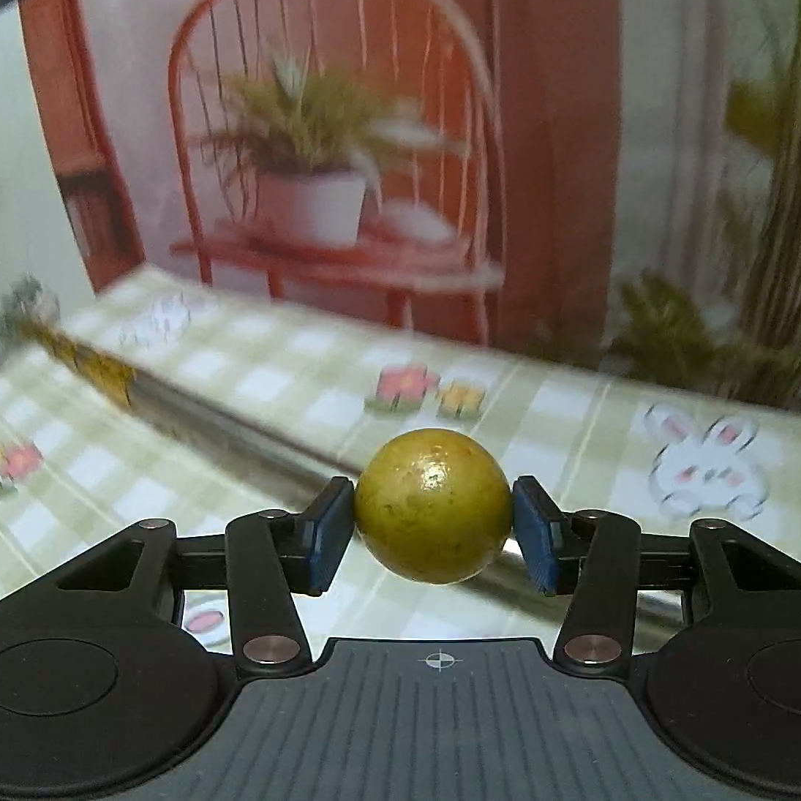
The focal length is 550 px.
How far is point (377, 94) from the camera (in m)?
0.50
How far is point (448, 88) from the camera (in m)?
0.47
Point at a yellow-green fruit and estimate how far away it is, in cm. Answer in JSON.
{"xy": [431, 505], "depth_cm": 11.8}
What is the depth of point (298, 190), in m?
0.60
